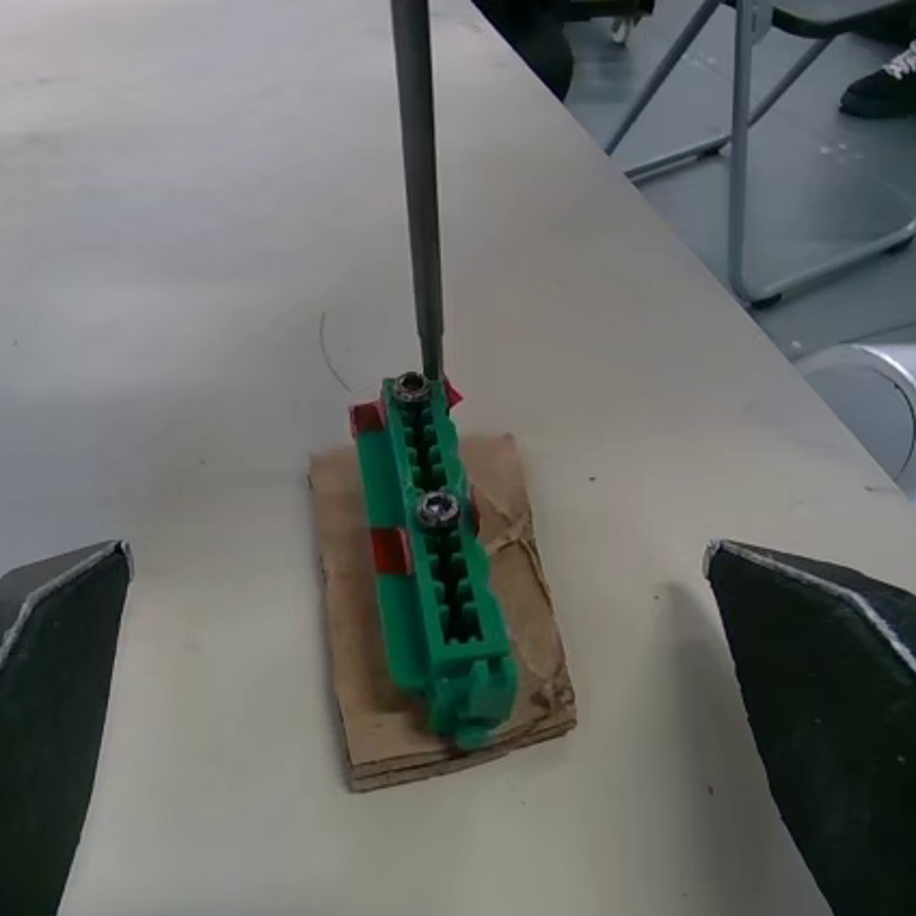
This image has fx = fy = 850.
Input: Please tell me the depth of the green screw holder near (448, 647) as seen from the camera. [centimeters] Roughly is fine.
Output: 9 cm.
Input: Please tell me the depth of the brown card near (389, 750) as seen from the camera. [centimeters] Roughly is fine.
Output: 9 cm.
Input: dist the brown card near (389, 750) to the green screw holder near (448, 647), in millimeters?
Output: 15 mm.
